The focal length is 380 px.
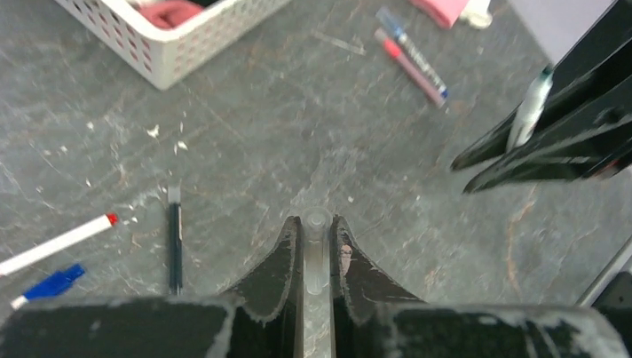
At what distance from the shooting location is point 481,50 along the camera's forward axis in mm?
539

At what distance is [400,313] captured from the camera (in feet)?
0.108

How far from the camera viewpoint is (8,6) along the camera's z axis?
1.029 ft

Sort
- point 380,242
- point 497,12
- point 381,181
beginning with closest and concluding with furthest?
point 380,242 < point 381,181 < point 497,12

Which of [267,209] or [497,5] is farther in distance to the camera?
[497,5]

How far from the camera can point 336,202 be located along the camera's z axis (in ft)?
1.183

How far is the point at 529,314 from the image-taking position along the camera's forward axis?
33 mm

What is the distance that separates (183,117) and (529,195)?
0.406 meters

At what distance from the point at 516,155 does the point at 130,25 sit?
25.8cm

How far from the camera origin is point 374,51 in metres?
0.453

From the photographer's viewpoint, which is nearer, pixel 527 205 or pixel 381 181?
pixel 381 181

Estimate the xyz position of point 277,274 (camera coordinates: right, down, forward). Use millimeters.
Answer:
(-9, 22, 90)

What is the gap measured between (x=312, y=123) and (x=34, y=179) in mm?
232

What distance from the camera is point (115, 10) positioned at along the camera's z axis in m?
0.256

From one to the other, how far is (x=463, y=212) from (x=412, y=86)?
6.30 inches

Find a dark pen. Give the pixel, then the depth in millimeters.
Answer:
(174, 243), 290 millimeters

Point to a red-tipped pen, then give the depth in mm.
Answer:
(43, 248), 256 mm

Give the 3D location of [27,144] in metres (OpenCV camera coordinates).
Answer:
(-0.211, -0.025, 0.282)

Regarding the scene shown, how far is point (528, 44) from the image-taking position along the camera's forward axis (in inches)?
23.32
